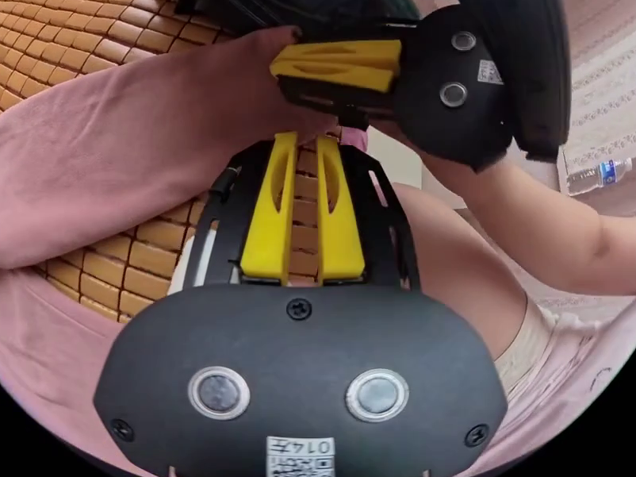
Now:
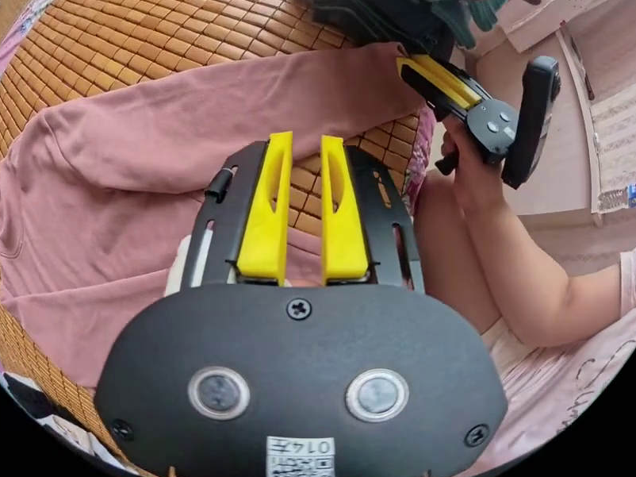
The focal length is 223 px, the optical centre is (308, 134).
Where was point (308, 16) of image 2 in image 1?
[169, 8]
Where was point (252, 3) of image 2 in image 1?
[101, 4]
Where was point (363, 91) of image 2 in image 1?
[246, 110]
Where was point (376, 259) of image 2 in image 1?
on the gripper
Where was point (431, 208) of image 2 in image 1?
hidden
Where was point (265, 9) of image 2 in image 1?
[115, 9]
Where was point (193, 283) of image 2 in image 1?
on the gripper
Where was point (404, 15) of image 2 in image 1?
out of view
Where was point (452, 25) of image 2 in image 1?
out of view
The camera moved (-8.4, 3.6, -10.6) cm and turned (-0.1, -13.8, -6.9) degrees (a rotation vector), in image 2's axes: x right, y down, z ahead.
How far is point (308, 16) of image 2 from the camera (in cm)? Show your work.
Same point in image 1: (169, 8)
Lens distortion: too large to triangulate
Depth ≈ 33.5 cm
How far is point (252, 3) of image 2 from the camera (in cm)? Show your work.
Same point in image 1: (101, 4)
Lens distortion: too large to triangulate
Depth ≈ 32.2 cm
